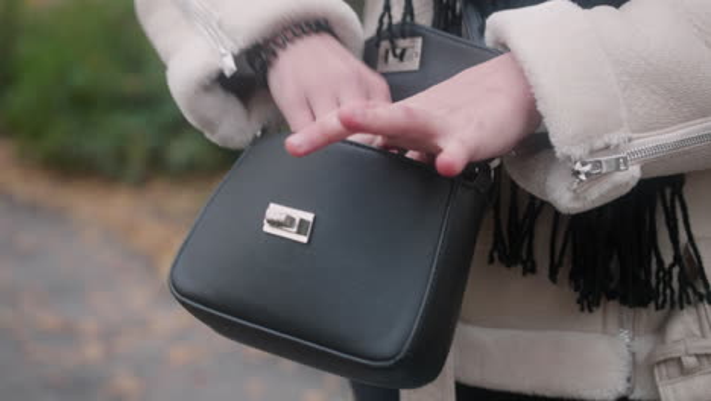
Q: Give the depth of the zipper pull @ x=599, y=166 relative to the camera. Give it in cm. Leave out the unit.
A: 86.5
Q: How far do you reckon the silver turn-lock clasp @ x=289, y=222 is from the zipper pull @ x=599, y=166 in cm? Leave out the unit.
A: 20.7
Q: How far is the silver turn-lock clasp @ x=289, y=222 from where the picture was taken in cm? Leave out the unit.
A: 89.1
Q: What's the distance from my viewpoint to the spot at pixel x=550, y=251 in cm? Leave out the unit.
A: 97.3
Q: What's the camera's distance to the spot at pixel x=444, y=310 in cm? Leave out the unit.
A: 88.3
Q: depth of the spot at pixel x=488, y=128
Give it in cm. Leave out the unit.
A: 85.1
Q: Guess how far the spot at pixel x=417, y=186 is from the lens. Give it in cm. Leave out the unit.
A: 88.4
